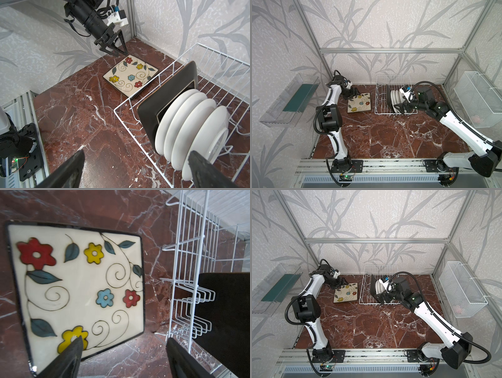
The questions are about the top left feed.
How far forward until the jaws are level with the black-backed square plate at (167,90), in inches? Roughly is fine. 6
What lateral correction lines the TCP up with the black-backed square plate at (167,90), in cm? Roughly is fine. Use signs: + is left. -8
